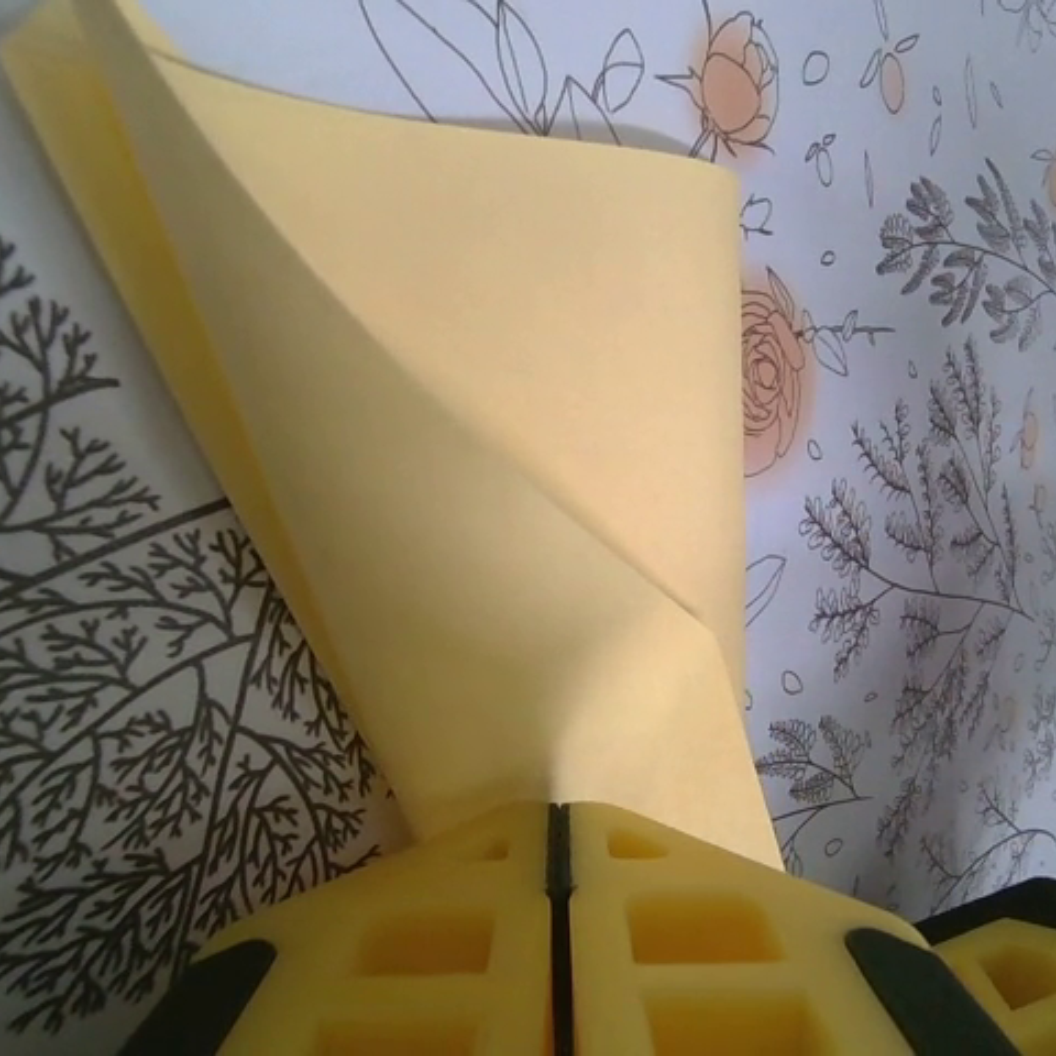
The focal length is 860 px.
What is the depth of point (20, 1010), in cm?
6.3
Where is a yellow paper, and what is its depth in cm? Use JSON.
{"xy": [443, 346], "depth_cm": 8.2}
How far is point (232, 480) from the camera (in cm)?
7.1
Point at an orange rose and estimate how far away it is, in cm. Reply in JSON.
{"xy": [771, 324], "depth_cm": 12.4}
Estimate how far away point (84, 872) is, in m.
0.065
